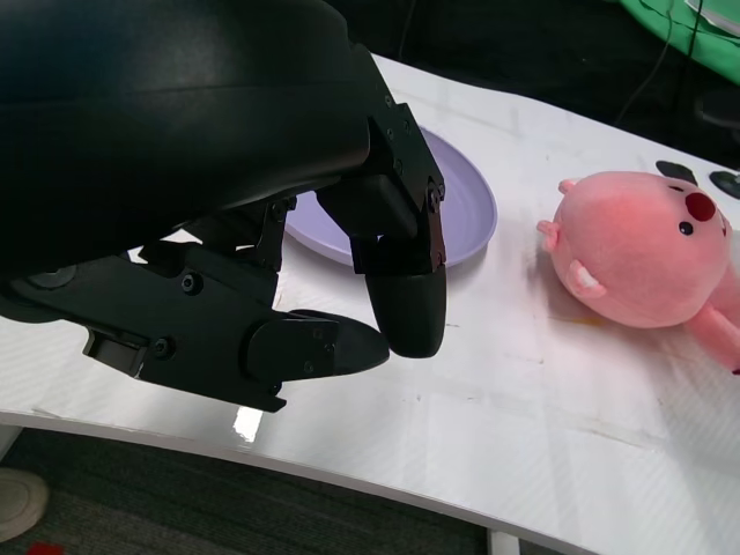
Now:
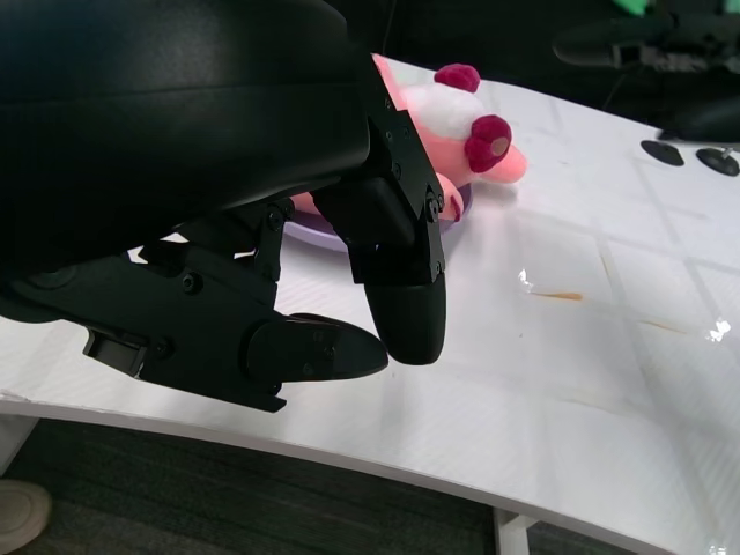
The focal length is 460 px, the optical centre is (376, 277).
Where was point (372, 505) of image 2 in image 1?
[367, 507]
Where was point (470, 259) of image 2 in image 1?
[490, 281]
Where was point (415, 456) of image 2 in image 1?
[438, 485]
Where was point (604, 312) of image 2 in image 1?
[621, 340]
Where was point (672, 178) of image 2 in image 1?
hidden
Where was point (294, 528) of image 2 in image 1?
[288, 527]
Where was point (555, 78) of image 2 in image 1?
[570, 89]
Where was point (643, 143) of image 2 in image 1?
[658, 164]
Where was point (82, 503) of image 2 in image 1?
[78, 494]
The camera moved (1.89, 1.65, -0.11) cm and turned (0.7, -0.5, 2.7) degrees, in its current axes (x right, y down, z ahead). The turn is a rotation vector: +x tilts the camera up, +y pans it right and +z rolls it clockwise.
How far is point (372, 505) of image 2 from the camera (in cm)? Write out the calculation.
Match in image 1: (367, 507)
Lens distortion: small
Corrected for the turn = (367, 507) rotated by (-0.7, 0.5, -2.7) degrees = (382, 514)
Parallax in x = 382 − 372 = 10 px
Pixels from centre = 382 − 376 = 6 px
Depth = (focal length × move right − pixels from centre × move ahead) / parallax = (460 × 1.89 − 6 × (-0.11)) / 10 = (869.4 − (-0.66)) / 10 = 870.06 / 10 = 87.0 cm
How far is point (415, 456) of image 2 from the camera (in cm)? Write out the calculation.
Match in image 1: (438, 485)
Lens distortion: small
Corrected for the turn = (438, 485) rotated by (-0.7, 0.5, -2.7) degrees = (452, 489)
Parallax in x = 452 − 415 = 37 px
Pixels from centre = 452 − 376 = 76 px
Depth = (focal length × move right − pixels from centre × move ahead) / parallax = (460 × 1.89 − 76 × (-0.11)) / 37 = (869.4 − (-8.36)) / 37 = 877.76 / 37 = 23.7 cm
